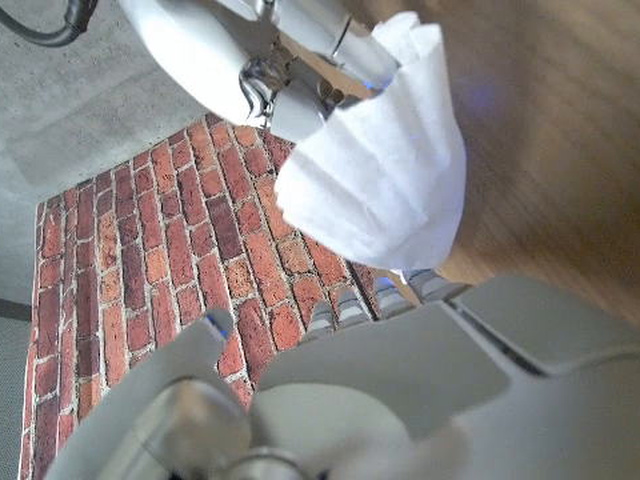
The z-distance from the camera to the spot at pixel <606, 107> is 9 cm.
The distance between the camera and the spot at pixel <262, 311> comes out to 66 cm.
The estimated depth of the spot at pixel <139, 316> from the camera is 71 cm.
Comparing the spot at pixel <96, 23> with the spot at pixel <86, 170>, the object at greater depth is the spot at pixel <86, 170>.
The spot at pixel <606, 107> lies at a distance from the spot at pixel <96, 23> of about 99 cm.
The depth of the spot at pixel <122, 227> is 83 cm.
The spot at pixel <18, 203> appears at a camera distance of 95 cm.
